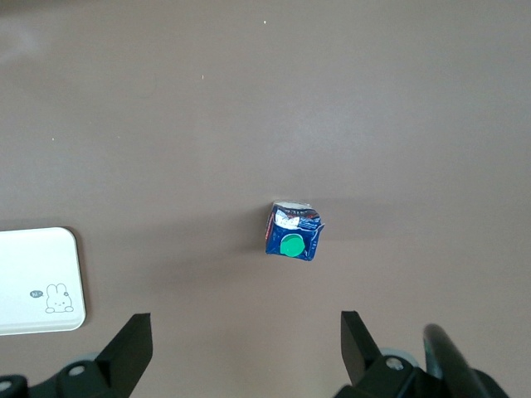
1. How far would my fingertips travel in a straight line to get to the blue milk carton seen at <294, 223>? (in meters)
0.284
